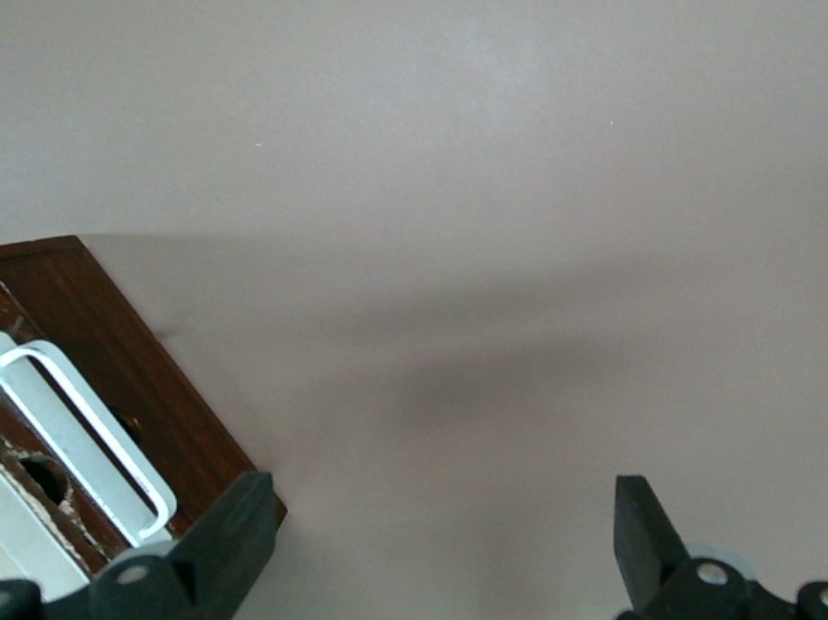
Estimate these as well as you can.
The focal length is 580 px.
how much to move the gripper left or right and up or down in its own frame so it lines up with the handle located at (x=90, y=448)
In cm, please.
27.2 centimetres left and 11.9 centimetres down
